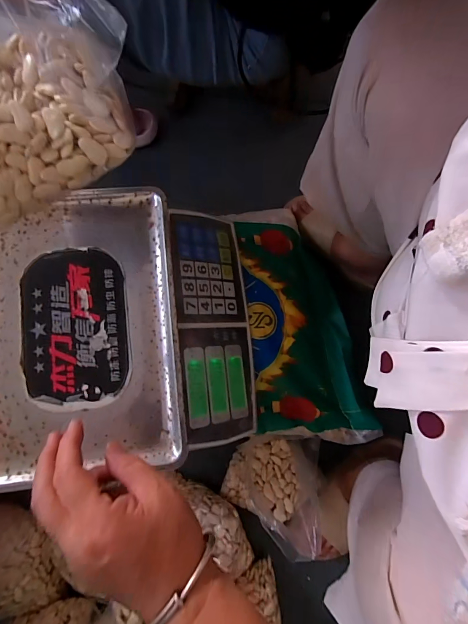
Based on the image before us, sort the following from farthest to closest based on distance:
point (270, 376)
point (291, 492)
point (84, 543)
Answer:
point (291, 492), point (270, 376), point (84, 543)

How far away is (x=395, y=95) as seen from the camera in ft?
1.003

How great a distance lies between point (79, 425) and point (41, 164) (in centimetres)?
20.8

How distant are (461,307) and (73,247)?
39.2cm

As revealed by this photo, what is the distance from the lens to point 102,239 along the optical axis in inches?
15.80

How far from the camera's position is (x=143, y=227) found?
411mm

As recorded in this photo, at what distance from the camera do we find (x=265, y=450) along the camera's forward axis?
589 millimetres

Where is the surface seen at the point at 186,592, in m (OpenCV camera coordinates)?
(-0.028, 0.165, 0.195)

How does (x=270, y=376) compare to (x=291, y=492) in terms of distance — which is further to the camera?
(x=291, y=492)

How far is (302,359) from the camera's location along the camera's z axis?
52.5 centimetres

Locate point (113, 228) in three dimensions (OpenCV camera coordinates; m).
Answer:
(-0.150, -0.104, 0.404)

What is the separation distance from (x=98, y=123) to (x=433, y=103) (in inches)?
11.34

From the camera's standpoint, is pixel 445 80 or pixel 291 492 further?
pixel 291 492

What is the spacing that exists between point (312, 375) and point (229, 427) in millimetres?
162

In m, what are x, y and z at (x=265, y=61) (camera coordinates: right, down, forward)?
(0.047, -0.384, 0.507)

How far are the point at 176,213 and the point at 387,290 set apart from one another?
0.286 meters

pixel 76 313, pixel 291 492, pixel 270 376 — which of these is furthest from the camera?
pixel 291 492

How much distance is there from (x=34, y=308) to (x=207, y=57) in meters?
0.452

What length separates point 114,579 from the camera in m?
0.187

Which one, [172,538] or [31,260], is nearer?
[172,538]

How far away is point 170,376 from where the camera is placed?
15.03 inches

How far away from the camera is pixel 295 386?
0.504m

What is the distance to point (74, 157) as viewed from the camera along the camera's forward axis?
0.862ft
